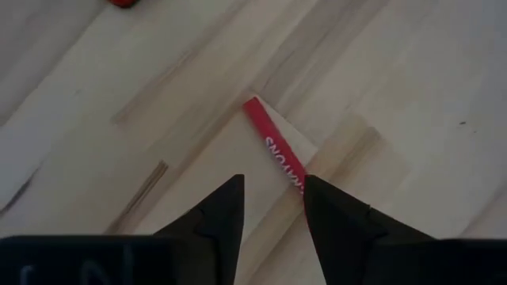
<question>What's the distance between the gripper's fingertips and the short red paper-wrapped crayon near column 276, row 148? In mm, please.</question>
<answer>21 millimetres from the fingertips.</answer>
